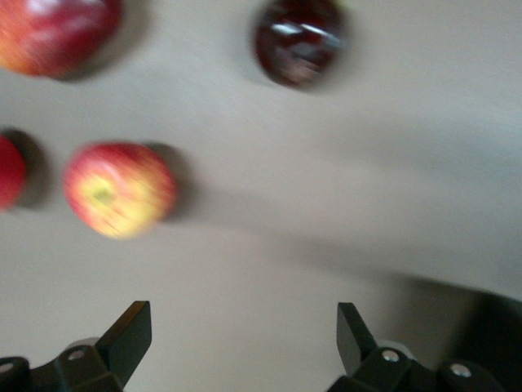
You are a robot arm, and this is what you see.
From the hand camera's perspective, the maroon fruit is offset from the gripper centerline by 16 centimeters up.
From the hand camera's perspective, the red-and-yellow apple is offset from the gripper centerline by 6 centimeters up.
From the hand camera's perspective, the mango is offset from the gripper centerline by 17 centimeters up.
